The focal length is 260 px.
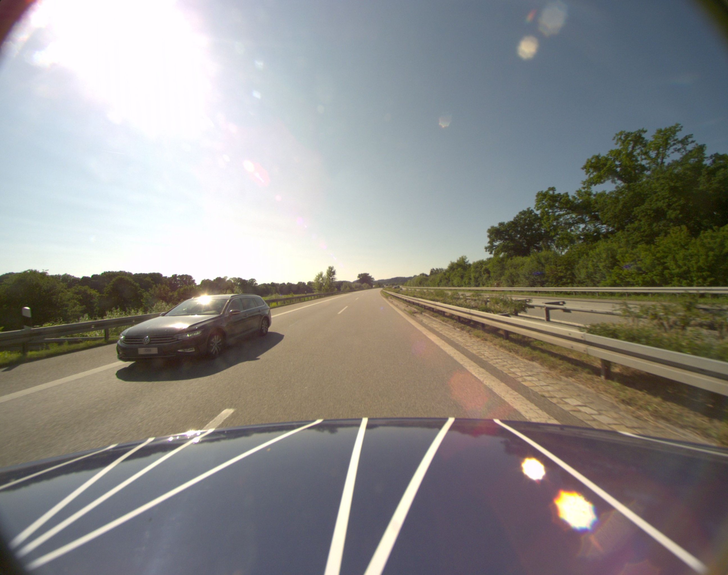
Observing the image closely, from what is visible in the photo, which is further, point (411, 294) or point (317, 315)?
point (411, 294)

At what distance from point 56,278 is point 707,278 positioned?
96.2 m

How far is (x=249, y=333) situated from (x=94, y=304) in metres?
95.0

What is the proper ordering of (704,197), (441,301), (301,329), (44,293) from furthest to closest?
(44,293)
(704,197)
(441,301)
(301,329)

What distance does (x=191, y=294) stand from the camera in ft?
203

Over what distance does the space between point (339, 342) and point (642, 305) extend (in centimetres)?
1603

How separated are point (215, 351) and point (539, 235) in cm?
7106

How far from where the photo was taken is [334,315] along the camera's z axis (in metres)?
15.4

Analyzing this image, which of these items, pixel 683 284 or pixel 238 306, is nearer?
pixel 238 306

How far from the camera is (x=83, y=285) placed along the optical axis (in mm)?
69033

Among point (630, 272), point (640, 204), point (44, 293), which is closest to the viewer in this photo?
point (630, 272)

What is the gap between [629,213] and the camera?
2889 cm

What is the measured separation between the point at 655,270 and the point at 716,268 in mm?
2361

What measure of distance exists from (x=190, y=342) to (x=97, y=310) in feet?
306

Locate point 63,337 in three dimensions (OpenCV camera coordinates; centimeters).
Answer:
(-832, 129, 705)

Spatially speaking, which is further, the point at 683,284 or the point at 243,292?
the point at 243,292

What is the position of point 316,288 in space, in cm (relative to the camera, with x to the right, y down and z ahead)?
(-1227, -54, 6487)

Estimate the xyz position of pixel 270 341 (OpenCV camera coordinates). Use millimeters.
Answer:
(-3085, 1650, 8316)

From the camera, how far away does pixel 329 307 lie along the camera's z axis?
849 inches

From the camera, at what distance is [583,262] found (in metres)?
22.7

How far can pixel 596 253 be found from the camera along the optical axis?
21667mm

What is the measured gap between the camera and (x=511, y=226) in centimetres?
6133

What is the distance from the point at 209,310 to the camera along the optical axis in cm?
745
